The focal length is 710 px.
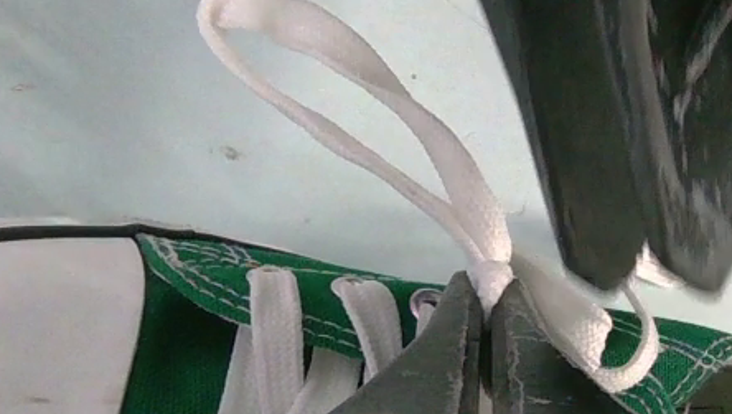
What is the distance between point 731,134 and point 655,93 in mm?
16

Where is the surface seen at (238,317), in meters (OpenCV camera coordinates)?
(-0.024, 0.022, 0.148)

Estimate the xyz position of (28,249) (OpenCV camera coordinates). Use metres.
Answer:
(-0.063, 0.008, 0.149)

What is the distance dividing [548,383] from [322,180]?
0.478ft

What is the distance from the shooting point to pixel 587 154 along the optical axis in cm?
13.8

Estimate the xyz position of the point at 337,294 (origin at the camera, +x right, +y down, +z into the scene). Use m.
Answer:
(-0.005, 0.018, 0.151)

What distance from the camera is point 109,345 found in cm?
14.3

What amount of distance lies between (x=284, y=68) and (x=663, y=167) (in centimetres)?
15.7

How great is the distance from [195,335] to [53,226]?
37 millimetres

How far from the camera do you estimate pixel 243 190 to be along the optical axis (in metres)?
0.214

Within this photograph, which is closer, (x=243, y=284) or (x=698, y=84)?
(x=698, y=84)

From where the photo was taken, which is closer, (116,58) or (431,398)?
(431,398)

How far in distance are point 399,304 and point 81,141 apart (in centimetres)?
10.4

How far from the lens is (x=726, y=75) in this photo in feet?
0.348

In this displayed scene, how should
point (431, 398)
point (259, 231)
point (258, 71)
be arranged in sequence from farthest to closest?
point (258, 71), point (259, 231), point (431, 398)

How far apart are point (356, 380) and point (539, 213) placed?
12.2cm

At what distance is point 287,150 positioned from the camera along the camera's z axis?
0.224 m

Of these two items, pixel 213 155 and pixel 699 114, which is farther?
pixel 213 155

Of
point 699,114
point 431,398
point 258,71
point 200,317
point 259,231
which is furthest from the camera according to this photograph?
point 258,71

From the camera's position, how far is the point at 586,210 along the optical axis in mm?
140

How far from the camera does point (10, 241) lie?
150 mm

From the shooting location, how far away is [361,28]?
25.6 centimetres

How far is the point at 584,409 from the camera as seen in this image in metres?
0.077
